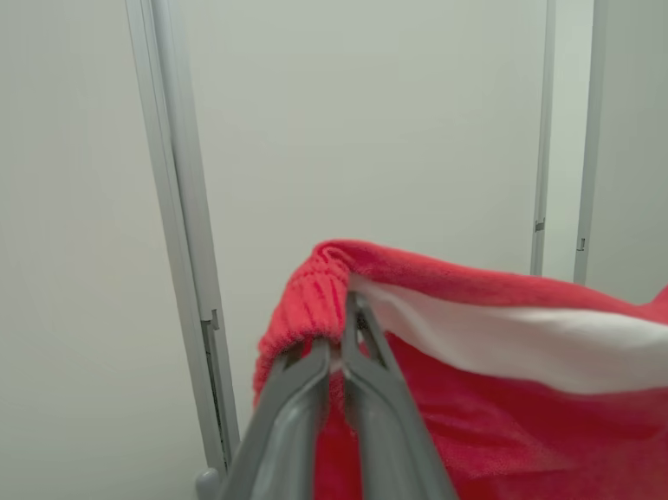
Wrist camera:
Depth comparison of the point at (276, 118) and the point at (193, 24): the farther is the point at (276, 118).
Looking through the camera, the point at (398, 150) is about 900 mm away.
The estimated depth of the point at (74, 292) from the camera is 540 mm.
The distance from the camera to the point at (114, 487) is 590 mm.
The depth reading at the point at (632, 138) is 851 mm.
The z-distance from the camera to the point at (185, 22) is 600 mm.
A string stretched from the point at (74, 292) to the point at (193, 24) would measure 398 mm.
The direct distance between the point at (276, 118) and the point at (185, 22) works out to 185 mm.
